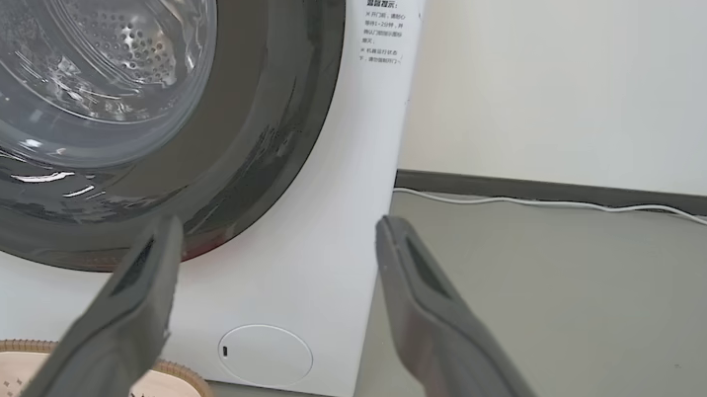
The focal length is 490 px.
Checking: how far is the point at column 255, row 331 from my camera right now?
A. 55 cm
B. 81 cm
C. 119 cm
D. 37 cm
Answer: A.
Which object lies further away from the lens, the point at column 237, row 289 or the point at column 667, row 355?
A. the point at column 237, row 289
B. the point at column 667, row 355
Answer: B.
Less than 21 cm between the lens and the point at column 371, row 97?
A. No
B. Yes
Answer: A.
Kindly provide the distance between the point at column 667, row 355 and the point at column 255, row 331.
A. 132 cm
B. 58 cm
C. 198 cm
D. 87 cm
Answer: B.
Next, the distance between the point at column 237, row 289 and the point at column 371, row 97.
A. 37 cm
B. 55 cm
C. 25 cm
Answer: C.
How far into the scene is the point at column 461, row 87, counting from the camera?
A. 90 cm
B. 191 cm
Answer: A.
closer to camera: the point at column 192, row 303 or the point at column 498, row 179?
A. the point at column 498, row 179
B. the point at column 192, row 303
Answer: B.
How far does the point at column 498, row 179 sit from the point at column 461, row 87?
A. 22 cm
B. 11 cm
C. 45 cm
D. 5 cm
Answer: A.
